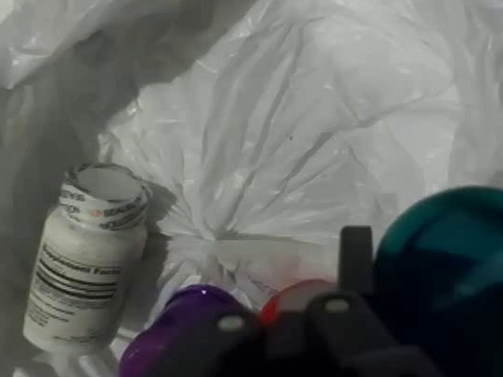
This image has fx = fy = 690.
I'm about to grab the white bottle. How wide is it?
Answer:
42 mm.
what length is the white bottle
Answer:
91 mm.
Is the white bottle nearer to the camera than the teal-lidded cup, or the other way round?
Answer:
The teal-lidded cup.
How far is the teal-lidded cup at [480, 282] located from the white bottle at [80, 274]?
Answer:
212 mm.
